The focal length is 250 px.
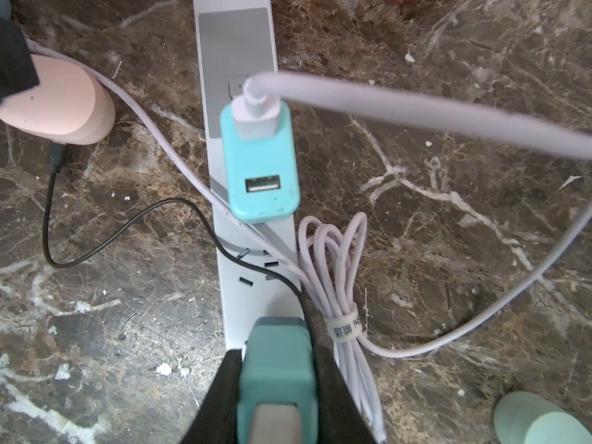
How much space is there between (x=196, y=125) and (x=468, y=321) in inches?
8.58

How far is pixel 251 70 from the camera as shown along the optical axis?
0.446 feet

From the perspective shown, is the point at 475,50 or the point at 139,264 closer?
the point at 139,264

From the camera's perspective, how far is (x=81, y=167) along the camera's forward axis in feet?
0.493

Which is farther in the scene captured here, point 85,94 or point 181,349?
point 181,349

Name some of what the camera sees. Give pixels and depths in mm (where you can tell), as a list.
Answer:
- white power strip (234, 39): 136 mm
- pink oval case (54, 104): 126 mm
- teal charger (276, 383): 78 mm
- thin black cable (85, 257)
- bundled lilac cable (338, 276)

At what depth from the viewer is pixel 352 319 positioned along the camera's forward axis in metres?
0.138

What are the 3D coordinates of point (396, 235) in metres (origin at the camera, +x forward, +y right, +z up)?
(0.172, 0.066, -0.008)

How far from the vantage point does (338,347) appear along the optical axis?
0.474 feet

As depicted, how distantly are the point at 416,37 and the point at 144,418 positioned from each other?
0.297m

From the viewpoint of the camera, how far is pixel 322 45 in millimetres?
171

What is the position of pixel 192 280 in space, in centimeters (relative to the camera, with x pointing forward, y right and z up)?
(15.6, -6.7, -3.5)

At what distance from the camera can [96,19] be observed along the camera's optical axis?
154 mm

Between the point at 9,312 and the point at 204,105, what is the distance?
17.3 centimetres

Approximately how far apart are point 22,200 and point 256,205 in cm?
17.2

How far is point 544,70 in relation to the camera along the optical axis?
0.614 feet

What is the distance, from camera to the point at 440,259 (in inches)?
6.87

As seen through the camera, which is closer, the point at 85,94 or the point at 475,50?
the point at 85,94
